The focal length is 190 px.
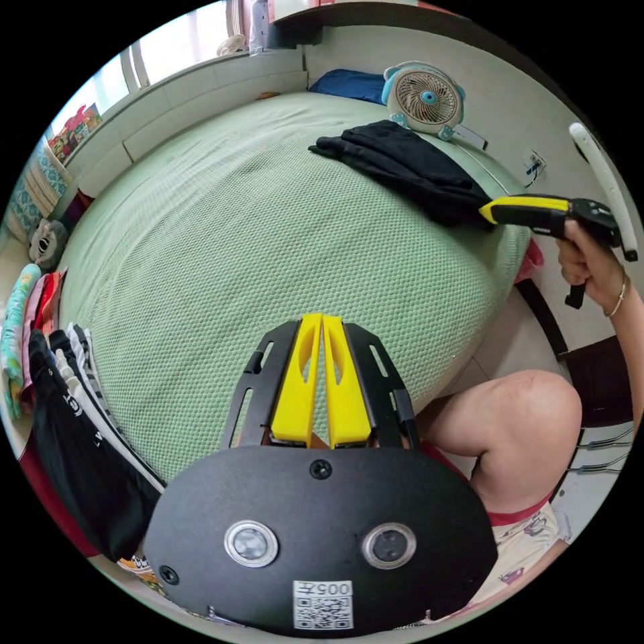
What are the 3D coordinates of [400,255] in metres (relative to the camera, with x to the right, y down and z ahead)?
(0.104, -0.097, 0.237)

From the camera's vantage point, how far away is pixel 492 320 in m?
0.239

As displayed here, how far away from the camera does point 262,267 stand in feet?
0.762

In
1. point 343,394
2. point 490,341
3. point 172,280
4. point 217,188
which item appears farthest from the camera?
point 490,341

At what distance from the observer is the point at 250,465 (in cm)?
4.5

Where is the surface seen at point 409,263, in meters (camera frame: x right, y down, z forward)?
(0.115, -0.085, 0.233)

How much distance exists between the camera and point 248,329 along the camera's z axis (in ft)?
0.699

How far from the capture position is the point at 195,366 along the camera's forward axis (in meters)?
0.199

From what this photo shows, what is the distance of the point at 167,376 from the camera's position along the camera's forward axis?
192 millimetres

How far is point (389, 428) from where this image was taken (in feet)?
0.205

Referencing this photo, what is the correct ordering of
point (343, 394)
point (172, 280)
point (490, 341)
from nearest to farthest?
point (343, 394)
point (172, 280)
point (490, 341)

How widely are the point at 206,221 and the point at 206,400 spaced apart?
279 mm

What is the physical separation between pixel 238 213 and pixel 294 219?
9.9 cm

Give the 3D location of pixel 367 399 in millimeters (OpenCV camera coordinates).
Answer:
(18, 30, 73)

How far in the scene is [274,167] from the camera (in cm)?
29.6

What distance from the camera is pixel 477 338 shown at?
233 millimetres

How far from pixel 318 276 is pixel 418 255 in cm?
14.4

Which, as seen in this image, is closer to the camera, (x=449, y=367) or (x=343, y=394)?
(x=343, y=394)

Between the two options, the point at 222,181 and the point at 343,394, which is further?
the point at 222,181

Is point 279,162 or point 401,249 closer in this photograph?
point 401,249

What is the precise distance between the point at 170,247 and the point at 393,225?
367 millimetres

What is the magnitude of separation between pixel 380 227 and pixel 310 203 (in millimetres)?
115

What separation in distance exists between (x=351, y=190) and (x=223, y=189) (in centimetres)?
24.0
